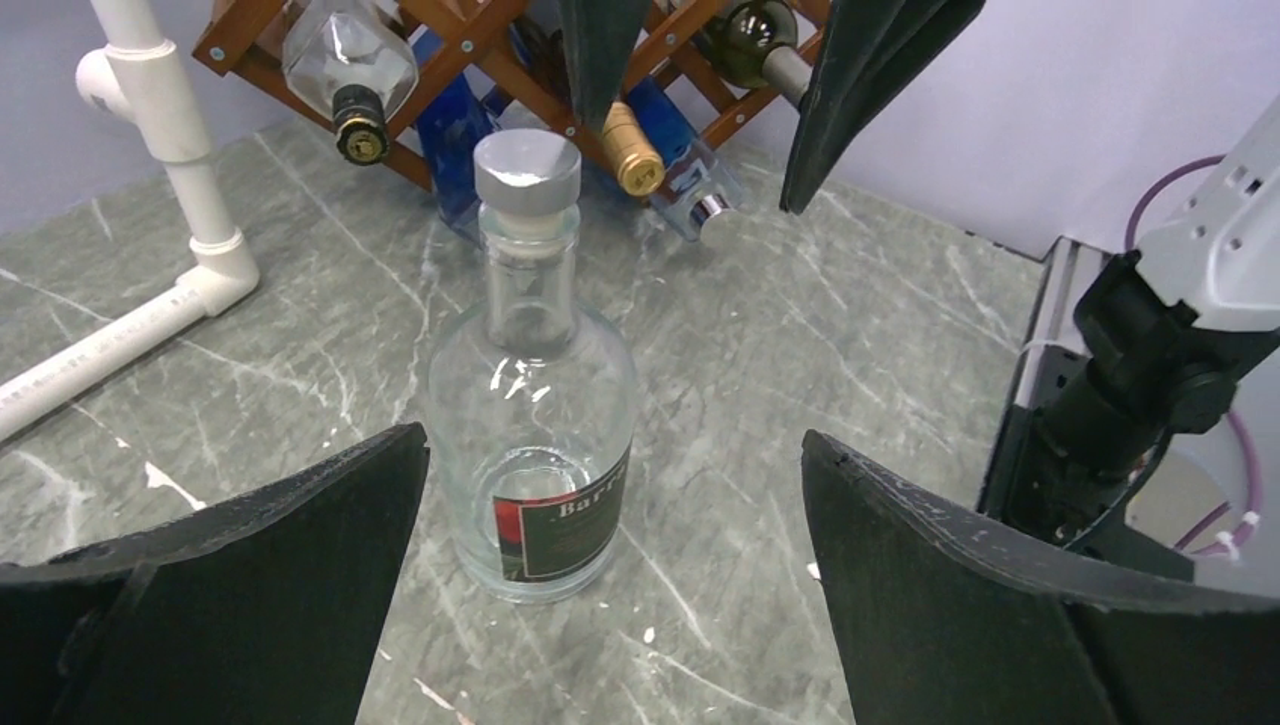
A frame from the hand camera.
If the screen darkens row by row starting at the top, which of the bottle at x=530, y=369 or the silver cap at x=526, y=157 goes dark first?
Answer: the silver cap
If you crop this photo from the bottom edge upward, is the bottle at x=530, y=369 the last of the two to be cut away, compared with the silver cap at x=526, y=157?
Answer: no
